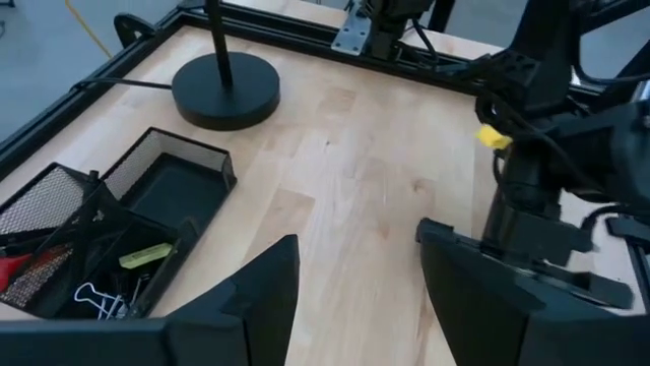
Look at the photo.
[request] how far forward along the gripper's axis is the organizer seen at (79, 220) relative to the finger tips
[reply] 13.7 cm
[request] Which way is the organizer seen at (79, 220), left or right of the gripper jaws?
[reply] left
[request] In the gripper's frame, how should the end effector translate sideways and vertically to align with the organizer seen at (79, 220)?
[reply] left: 20.8 cm and down: 5.8 cm
